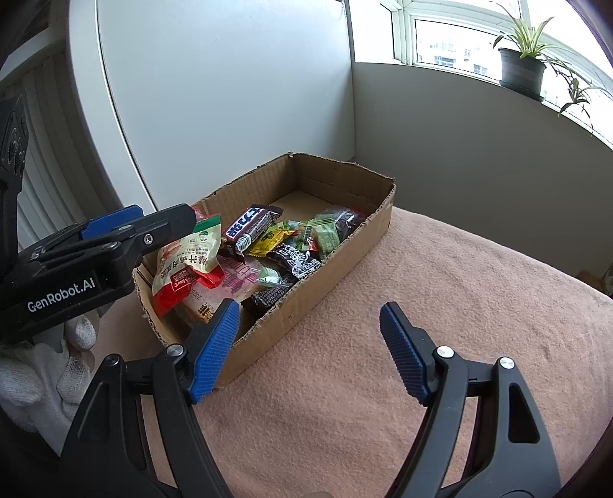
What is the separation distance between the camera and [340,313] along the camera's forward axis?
198 mm

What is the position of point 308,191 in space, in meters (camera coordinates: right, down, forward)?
(0.001, -0.072, 0.332)

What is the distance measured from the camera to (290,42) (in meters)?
0.336

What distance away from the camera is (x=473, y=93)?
0.394 metres

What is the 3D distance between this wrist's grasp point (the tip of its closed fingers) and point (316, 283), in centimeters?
4.2

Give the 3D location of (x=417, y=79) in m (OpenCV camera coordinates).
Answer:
(0.288, -0.430, 0.464)

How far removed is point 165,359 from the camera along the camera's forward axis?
0.064 m

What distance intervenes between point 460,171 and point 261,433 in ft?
2.351

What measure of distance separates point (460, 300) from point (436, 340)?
5.2cm

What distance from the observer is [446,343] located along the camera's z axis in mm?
160

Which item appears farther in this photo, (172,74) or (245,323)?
(172,74)

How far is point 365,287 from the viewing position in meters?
0.214

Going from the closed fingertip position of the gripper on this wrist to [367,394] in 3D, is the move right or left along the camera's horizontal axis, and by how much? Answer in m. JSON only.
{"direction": "right", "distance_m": 0.043}

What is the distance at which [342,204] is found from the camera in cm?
30.1

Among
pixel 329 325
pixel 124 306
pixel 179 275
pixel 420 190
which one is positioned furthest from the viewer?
pixel 420 190

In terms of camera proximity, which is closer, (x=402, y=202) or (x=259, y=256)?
(x=259, y=256)

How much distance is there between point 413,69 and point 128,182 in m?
0.665

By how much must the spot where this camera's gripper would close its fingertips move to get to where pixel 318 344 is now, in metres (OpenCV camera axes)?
(0.008, 0.047, 0.049)

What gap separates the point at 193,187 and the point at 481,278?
387mm

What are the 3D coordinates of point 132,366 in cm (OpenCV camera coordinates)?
(-6.5, 4.7, 6.0)

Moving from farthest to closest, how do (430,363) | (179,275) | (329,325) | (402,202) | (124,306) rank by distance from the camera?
(402,202), (124,306), (329,325), (179,275), (430,363)

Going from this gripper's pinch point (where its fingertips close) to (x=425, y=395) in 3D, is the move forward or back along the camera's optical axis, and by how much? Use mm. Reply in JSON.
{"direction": "back", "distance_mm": 73}

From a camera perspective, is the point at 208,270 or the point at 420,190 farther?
the point at 420,190

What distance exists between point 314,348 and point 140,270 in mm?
182

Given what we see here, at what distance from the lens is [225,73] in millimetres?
271

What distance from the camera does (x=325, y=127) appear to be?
543 mm

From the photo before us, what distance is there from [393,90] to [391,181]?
48.1 cm
